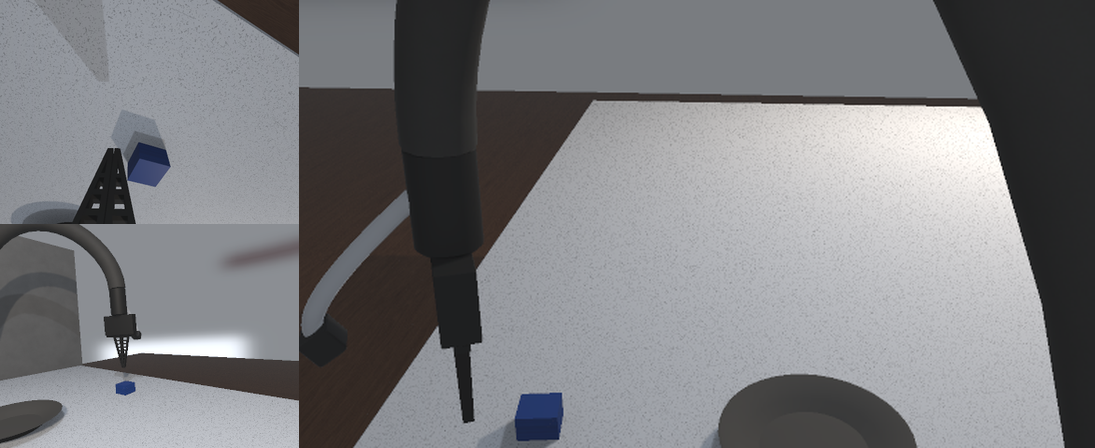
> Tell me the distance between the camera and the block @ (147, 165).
16.3 centimeters
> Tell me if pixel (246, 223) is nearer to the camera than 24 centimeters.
no
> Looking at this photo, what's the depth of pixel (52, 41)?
11.5 centimeters
